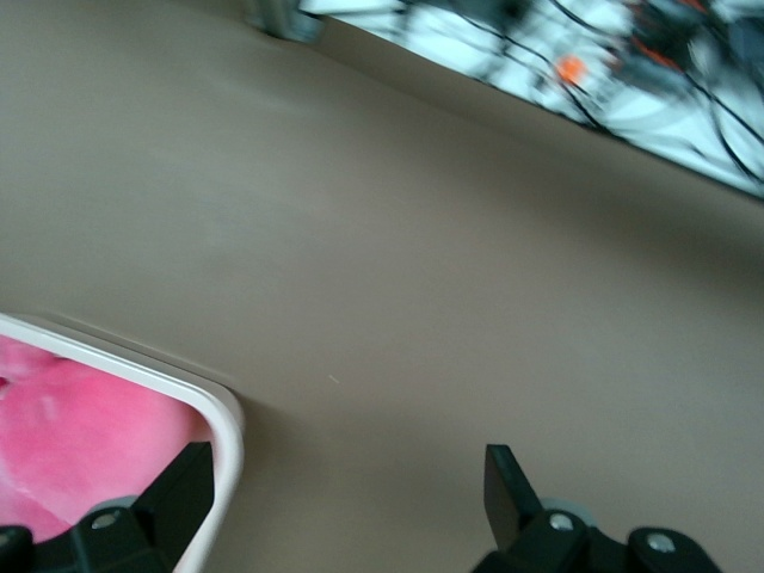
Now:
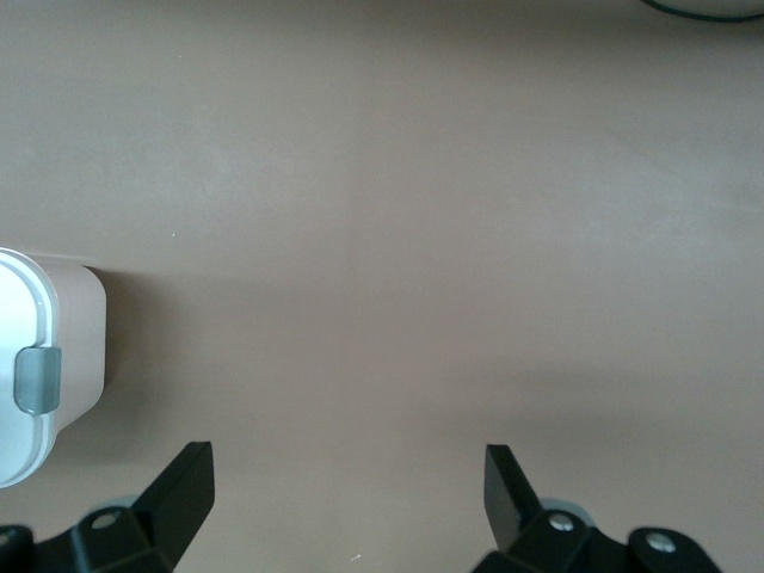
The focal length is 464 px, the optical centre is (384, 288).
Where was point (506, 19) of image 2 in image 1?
[727, 261]
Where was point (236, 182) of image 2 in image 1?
[427, 340]
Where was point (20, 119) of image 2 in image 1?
[223, 210]
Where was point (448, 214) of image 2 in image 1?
[629, 434]
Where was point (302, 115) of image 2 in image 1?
[513, 293]
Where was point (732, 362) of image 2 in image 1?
out of view
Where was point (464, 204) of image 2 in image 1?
[648, 429]
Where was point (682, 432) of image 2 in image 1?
out of view
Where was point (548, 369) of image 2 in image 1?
out of view
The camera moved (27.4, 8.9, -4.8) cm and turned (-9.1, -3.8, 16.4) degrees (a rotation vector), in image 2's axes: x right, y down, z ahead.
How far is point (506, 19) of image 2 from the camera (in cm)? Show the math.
Same point in image 1: (727, 261)
Lens distortion: small
Without the rotation = (727, 261) rotated by (9.1, 3.8, -16.4) degrees = (757, 72)
Shift in x = 757 − 506 = 251 px
Pixels from centre = 757 − 384 = 373 px
Depth = (focal length × move right − pixels from centre × move ahead) / shift = (464 × 27.4 − 373 × (-4.8)) / 251 = (12713.6 − (-1790.4)) / 251 = 14504 / 251 = 57.8 cm
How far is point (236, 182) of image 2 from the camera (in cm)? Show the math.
Same point in image 1: (427, 340)
Lens distortion: small
Without the rotation = (427, 340) rotated by (9.1, 3.8, -16.4) degrees = (460, 248)
Shift in x = 460 − 236 = 224 px
Pixels from centre = 460 − 384 = 76 px
Depth = (focal length × move right − pixels from centre × move ahead) / shift = (464 × 27.4 − 76 × (-4.8)) / 224 = (12713.6 − (-364.8)) / 224 = 13078.4 / 224 = 58.4 cm
